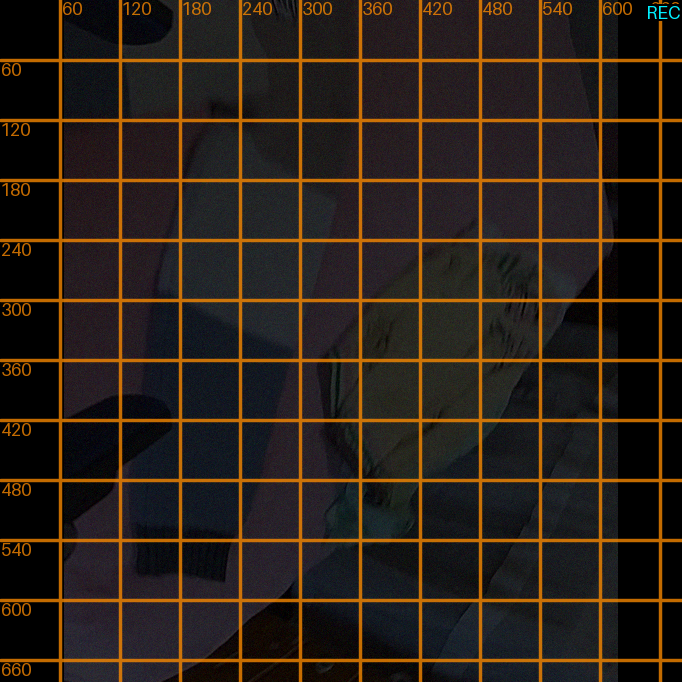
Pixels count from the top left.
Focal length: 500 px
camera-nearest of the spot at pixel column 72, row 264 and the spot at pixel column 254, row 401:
spot at pixel column 72, row 264
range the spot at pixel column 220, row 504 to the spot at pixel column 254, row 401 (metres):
0.10
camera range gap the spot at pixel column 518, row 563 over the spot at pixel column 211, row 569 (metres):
0.61
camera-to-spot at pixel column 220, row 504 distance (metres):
0.40
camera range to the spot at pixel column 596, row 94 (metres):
1.82
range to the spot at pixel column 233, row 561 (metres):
0.43
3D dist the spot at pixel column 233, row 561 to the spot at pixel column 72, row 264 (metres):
0.30
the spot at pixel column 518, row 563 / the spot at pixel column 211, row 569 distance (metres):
0.85
